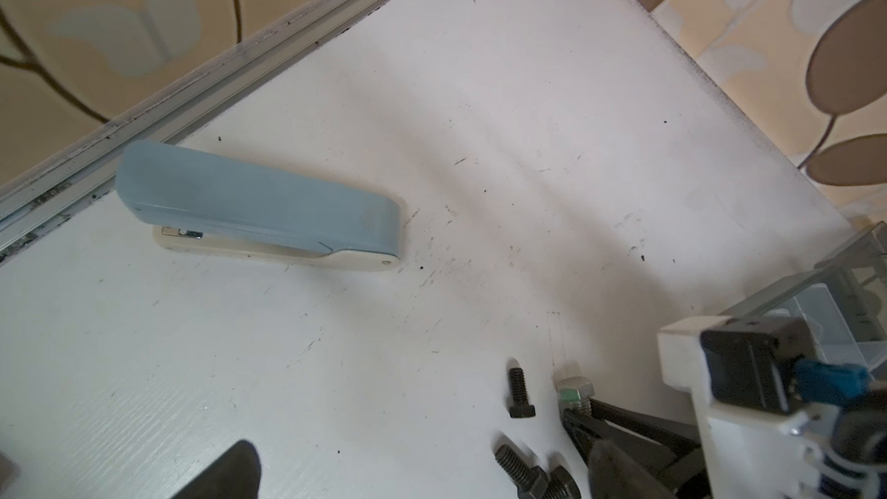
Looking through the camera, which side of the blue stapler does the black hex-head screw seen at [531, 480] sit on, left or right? right
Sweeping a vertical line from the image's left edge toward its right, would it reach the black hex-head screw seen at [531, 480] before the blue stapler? no
